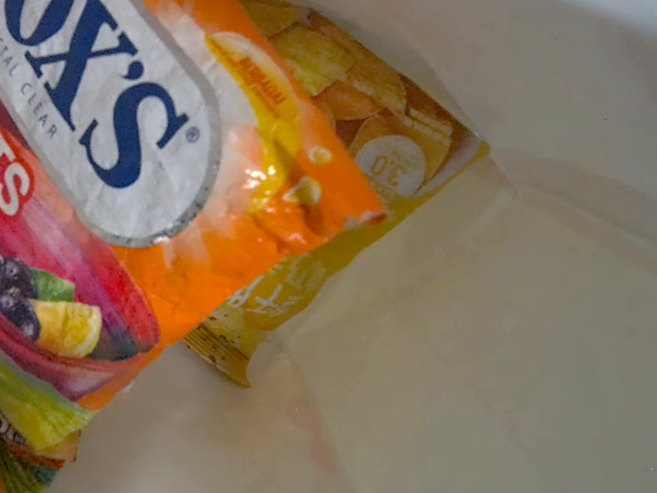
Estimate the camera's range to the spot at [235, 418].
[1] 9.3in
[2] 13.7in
[1]
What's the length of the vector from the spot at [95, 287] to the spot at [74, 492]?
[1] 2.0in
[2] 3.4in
[2]
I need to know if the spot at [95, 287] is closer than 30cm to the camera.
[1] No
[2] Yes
[2]
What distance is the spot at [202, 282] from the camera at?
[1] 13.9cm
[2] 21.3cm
[1]
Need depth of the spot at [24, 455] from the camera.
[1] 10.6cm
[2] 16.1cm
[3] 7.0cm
[2]
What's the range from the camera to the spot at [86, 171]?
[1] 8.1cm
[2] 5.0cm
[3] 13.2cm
[3]
